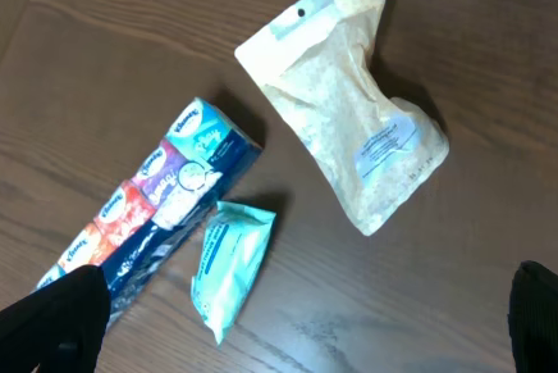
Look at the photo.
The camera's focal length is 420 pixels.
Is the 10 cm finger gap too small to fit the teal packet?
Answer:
Nope
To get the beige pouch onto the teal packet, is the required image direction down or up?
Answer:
Down
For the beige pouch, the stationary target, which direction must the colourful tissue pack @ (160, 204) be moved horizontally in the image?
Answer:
Right
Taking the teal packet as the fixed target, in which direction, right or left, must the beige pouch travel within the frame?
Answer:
Left
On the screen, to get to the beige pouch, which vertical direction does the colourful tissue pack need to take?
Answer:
Up
